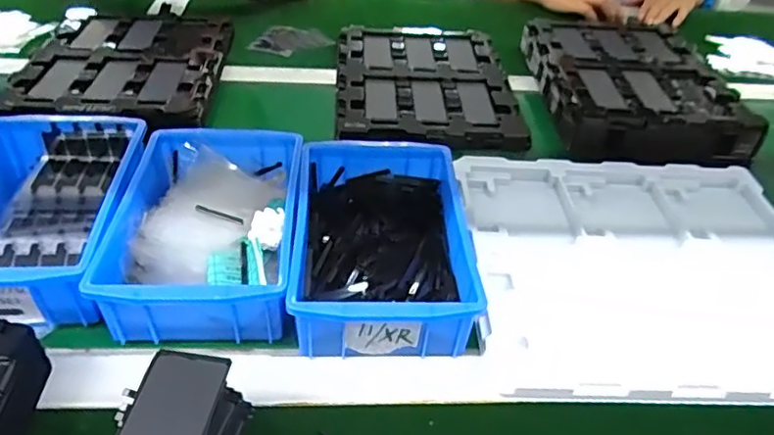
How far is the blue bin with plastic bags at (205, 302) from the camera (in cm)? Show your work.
Edges: (79, 284), (288, 282)
Real span ~ 16.9 cm
Apparent span = sqrt((288 - 79)**2 + (284 - 282)**2) = 209 px
Focal length ~ 570 px
Distance = focal length * real span / apparent span = 570 * 16.9 / 209 = 46.1 cm
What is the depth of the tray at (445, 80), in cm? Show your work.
Edges: (335, 91), (517, 101)
Real span ~ 23.6 cm
Apparent span = sqrt((517 - 335)**2 + (101 - 91)**2) = 182 px
Distance = focal length * real span / apparent span = 570 * 23.6 / 182 = 73.9 cm
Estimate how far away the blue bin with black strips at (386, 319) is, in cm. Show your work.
Edges: (386, 142), (386, 355)
Real span ~ 17.3 cm
Apparent span = 355 - 142 = 213 px
Distance = focal length * real span / apparent span = 570 * 17.3 / 213 = 46.3 cm
